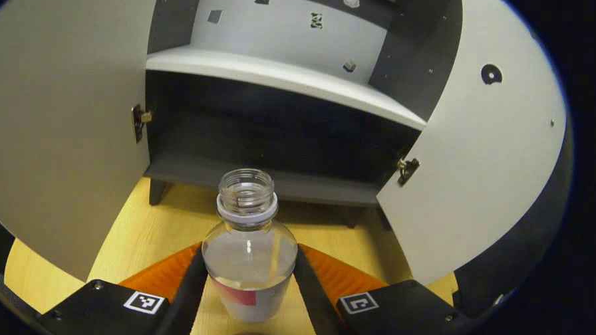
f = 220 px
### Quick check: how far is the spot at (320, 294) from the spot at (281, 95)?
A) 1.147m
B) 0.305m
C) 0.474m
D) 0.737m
C) 0.474m

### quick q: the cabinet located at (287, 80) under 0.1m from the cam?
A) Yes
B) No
B) No

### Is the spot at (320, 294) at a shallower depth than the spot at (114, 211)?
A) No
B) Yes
B) Yes

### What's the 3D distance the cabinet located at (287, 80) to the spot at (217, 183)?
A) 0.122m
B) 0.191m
B) 0.191m

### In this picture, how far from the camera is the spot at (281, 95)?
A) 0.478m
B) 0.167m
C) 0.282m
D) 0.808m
A) 0.478m

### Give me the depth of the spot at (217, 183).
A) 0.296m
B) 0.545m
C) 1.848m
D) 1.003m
A) 0.296m

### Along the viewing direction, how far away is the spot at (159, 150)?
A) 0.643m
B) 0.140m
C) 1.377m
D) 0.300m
D) 0.300m

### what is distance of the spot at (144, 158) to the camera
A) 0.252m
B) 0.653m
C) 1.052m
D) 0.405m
A) 0.252m

